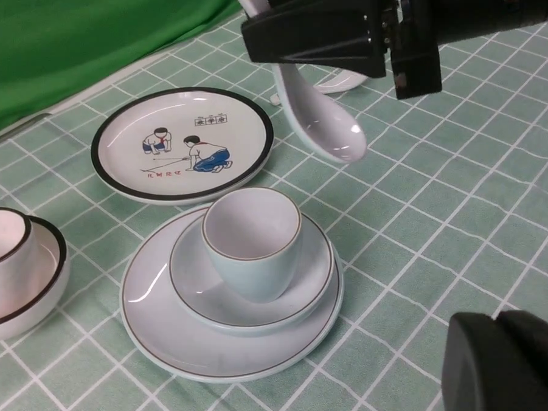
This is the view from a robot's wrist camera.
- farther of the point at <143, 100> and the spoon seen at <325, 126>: point at <143, 100>
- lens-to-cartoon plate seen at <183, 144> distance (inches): 23.5
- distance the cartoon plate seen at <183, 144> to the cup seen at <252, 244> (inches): 8.7
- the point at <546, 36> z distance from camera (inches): 29.2
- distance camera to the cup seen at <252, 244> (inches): 16.4
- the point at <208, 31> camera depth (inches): 30.9
